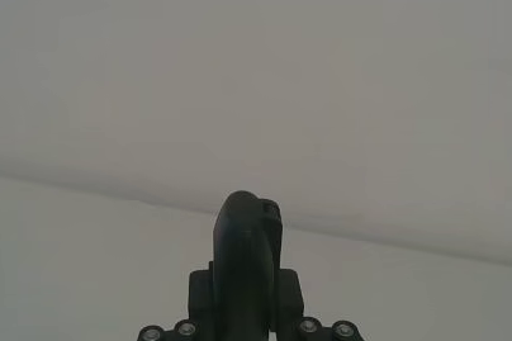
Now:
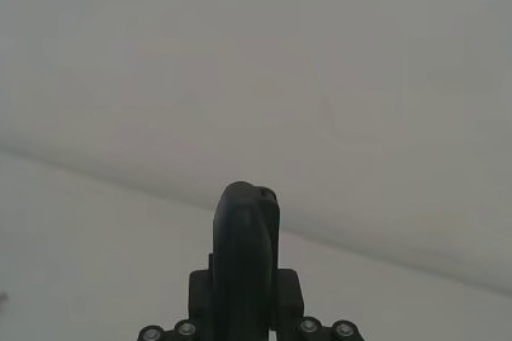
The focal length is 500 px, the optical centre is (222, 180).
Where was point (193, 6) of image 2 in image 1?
[92, 18]
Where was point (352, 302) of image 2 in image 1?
hidden
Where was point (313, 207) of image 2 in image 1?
[212, 185]
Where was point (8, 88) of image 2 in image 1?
out of view
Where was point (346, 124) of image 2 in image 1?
[231, 112]
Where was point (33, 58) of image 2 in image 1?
out of view
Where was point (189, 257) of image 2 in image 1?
[106, 236]
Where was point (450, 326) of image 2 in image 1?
[321, 266]
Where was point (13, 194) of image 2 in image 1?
out of view
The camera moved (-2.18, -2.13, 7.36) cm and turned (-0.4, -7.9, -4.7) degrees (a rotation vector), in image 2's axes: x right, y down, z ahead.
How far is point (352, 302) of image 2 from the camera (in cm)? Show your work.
Match in image 1: hidden, so can't triangulate
Depth by eye ~ 36.9 cm
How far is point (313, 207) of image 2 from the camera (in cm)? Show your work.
Match in image 1: (212, 185)
Lens distortion: small
Without the rotation = (212, 185) rotated by (0.4, 7.9, 4.7) degrees = (281, 184)
Shift in x = 281 - 313 = -32 px
Pixels from centre = 281 - 222 = 59 px
Depth = (focal length * move right - pixels from centre * move ahead) / shift = (500 * (-2.18) - 59 * 7.36) / (-32) = (-1090 - 434.24) / (-32) = -1524.24 / (-32) = 47.6 cm
